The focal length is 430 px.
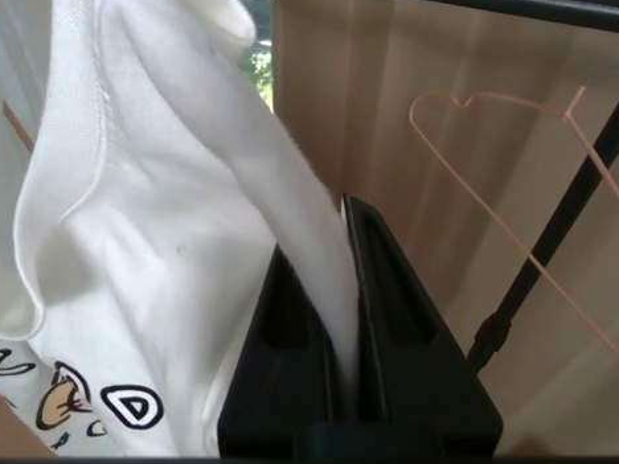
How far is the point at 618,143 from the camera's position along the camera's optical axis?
0.33 metres

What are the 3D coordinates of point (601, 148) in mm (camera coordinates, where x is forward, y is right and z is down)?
(336, 228, -65)

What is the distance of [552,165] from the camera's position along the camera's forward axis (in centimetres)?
55.3

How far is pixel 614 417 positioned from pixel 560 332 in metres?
0.25

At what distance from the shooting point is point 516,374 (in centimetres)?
87.2

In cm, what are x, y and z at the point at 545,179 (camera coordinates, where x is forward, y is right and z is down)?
(56.9, 31.2, -7.0)

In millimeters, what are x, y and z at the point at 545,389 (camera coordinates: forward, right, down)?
(853, 470, 314)

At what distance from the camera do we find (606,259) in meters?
0.62

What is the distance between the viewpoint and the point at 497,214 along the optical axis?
63.0 cm

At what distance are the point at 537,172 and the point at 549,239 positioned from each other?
0.20 metres

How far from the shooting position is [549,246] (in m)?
0.41

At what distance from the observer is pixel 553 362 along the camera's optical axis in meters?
0.79

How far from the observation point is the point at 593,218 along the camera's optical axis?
59.8 cm

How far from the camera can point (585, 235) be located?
61.6cm
